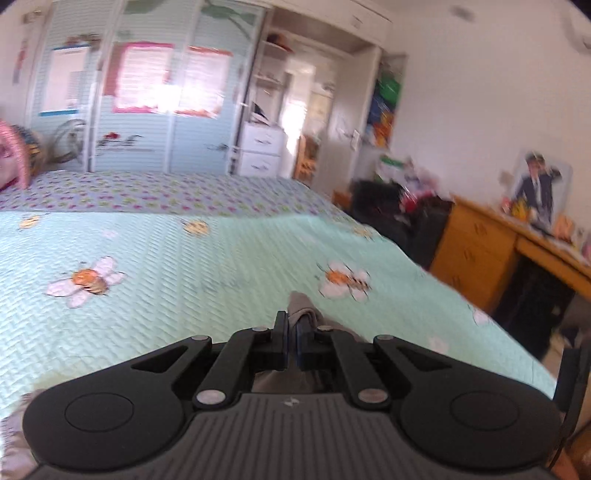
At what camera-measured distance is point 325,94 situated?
297.8 centimetres

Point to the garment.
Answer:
[303,308]

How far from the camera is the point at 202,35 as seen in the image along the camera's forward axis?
1707mm

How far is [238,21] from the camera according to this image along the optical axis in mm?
1752

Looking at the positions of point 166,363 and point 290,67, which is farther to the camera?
point 290,67

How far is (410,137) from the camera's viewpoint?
2144 millimetres

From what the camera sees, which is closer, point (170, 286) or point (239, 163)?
point (170, 286)

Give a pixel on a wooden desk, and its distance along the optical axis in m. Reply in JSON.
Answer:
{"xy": [491, 244], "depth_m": 1.075}

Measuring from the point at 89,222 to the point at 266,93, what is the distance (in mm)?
2385

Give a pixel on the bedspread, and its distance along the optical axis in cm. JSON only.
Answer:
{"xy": [185, 281], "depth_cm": 52.8}

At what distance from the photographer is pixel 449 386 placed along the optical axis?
5.8cm

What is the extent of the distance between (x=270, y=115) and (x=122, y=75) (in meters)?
1.52

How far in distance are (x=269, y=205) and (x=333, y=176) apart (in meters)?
2.01

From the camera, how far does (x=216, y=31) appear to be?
1733mm

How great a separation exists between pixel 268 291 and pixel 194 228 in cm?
35.4

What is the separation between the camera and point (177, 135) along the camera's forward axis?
205.7 centimetres

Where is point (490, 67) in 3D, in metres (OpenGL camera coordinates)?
(1.503, 1.379, -1.295)

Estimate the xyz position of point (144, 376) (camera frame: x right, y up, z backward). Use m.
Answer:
(-0.041, -0.035, -0.063)

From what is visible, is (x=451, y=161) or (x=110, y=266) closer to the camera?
(x=110, y=266)

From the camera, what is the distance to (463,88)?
1567mm
